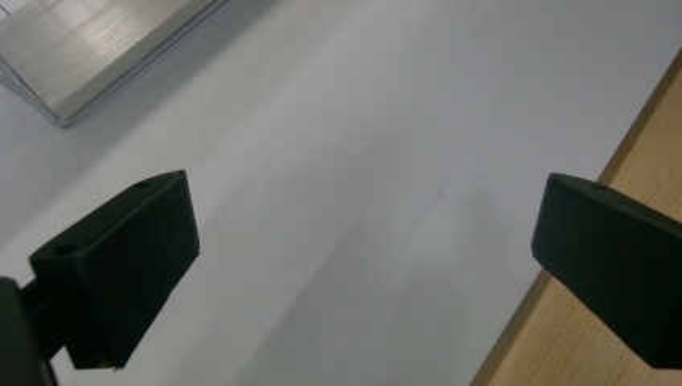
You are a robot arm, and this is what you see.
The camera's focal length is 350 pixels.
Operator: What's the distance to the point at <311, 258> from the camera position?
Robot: Roughly 5 inches.
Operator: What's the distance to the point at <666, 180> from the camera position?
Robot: Roughly 6 inches.
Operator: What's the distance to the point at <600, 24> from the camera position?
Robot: Roughly 7 inches.
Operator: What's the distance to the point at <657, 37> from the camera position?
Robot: Roughly 6 inches.
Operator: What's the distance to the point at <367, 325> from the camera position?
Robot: Roughly 5 inches.
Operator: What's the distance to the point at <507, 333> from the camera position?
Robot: Roughly 5 inches.
